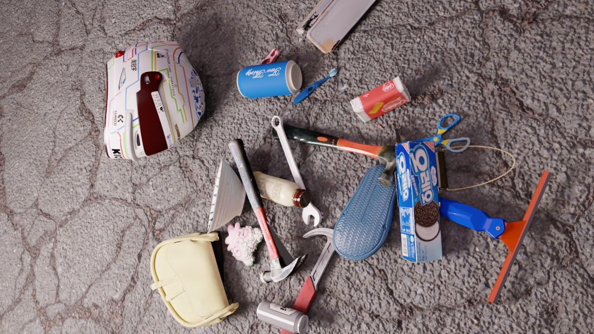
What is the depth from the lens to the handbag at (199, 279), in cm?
100.3
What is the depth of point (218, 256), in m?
1.035
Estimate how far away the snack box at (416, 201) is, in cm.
80.7
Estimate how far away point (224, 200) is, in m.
0.969
